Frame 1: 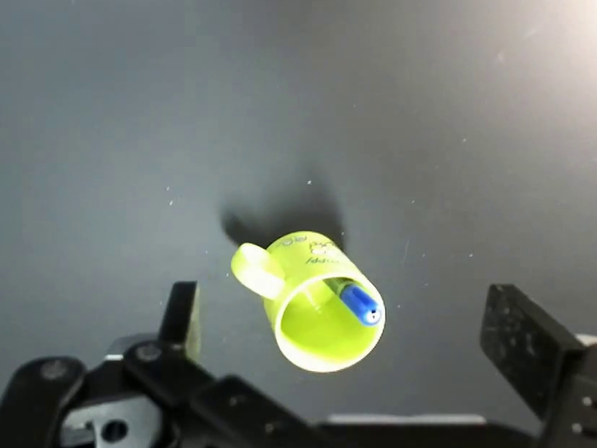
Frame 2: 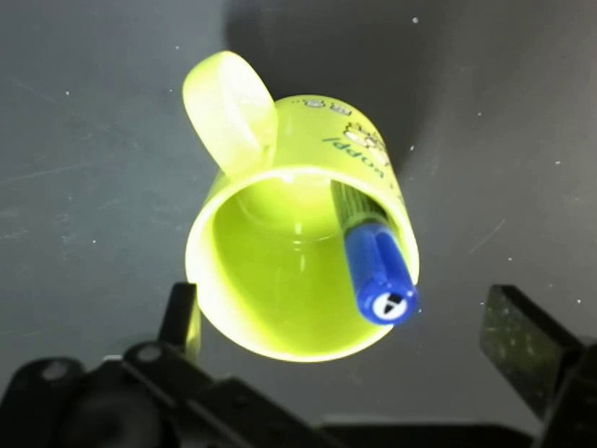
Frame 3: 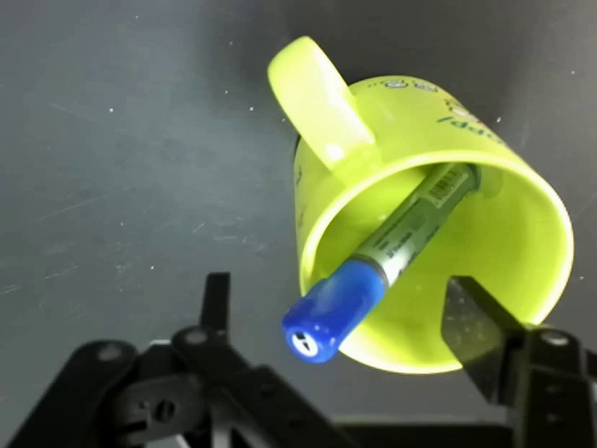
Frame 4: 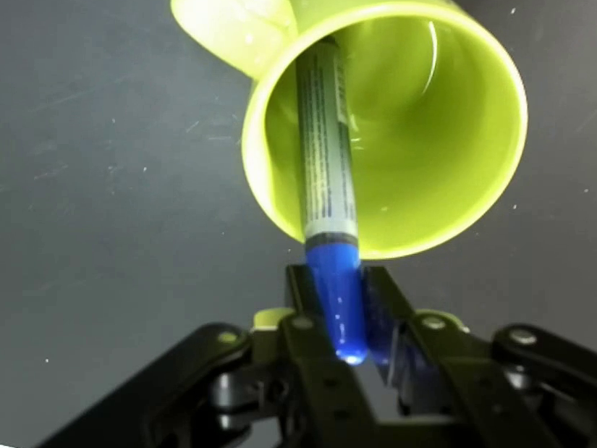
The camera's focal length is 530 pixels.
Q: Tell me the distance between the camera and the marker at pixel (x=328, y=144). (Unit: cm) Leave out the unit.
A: 18.8
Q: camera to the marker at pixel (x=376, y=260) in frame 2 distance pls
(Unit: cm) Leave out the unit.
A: 16.1
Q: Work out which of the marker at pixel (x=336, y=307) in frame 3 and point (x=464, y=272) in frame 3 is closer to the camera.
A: marker at pixel (x=336, y=307) in frame 3
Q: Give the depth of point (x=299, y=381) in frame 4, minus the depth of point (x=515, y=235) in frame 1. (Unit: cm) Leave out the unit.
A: -44.1
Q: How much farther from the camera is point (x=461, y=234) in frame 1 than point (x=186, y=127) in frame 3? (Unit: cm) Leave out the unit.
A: 27.5
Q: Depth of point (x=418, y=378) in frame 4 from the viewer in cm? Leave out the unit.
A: 12.3
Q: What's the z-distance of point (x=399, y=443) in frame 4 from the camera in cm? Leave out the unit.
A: 9.0
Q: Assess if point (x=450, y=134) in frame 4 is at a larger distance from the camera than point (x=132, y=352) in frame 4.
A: No
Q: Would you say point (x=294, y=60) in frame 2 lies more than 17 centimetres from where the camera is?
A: Yes
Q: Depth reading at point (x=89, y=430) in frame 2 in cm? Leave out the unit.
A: 10.5
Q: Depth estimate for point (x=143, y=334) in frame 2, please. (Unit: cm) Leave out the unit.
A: 34.2
